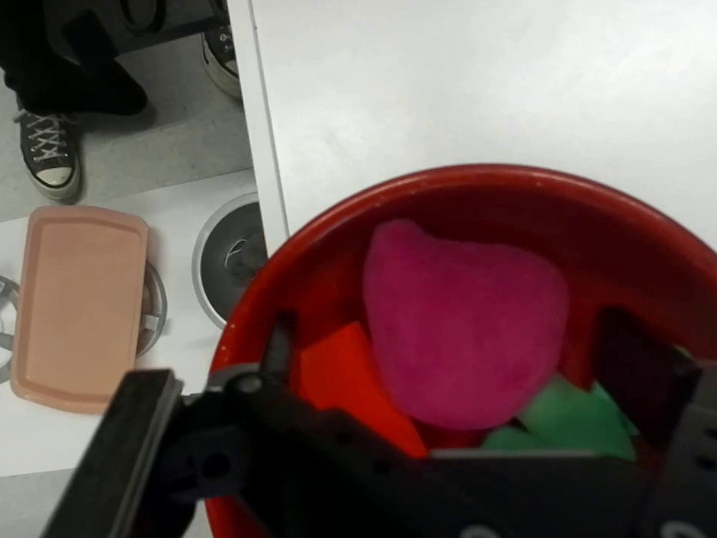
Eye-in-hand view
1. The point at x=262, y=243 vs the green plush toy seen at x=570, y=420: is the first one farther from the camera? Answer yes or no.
yes
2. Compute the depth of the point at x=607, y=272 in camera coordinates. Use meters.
0.170 m
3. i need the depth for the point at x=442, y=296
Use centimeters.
17.1 cm
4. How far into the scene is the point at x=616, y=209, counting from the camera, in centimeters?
15.3 cm
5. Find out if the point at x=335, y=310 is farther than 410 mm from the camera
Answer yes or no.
no
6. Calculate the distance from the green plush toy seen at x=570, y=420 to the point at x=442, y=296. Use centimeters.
5.5 cm
